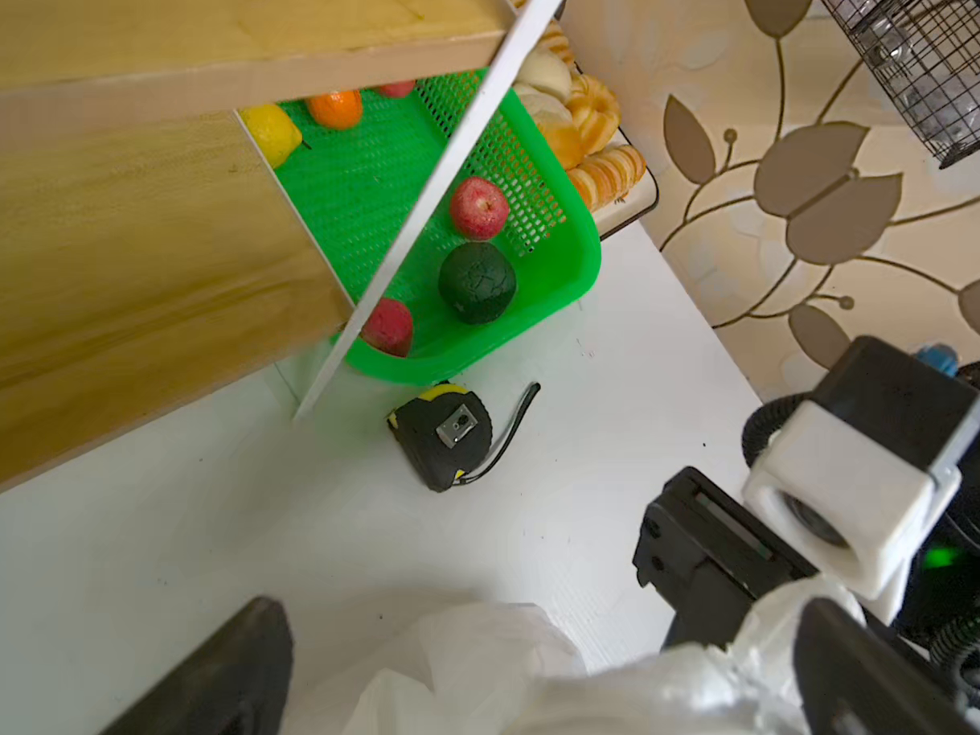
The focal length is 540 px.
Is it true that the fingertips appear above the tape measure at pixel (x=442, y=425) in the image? No.
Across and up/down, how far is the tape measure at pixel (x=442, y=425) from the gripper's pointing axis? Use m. Left 0.076 meters, down 0.164 meters.
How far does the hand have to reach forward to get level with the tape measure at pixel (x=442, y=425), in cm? Around 27.8 centimeters.
